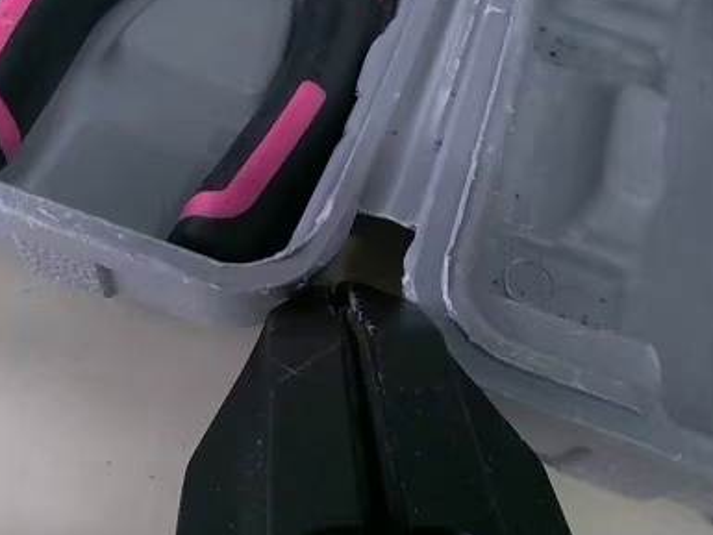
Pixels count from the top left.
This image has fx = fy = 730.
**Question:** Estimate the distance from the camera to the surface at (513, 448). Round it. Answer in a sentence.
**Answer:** Looking through the camera, the surface at (513, 448) is about 7 cm away.

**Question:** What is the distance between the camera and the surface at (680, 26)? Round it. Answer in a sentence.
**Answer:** The camera sees the surface at (680, 26) at a depth of 14 cm.

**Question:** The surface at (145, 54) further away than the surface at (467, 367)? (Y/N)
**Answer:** Y

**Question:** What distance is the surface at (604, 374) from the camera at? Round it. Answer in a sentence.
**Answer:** From where the picture was taken, the surface at (604, 374) is about 9 cm away.

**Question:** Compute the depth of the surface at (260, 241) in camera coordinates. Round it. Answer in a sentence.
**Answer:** The picture puts the surface at (260, 241) at a depth of 10 cm.

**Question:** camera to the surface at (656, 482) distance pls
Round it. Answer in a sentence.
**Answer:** The surface at (656, 482) sits 9 cm from the camera.

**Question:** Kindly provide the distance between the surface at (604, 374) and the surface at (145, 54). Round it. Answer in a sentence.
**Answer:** The estimated distance from the surface at (145, 54) to the surface at (604, 374) is 8 cm.

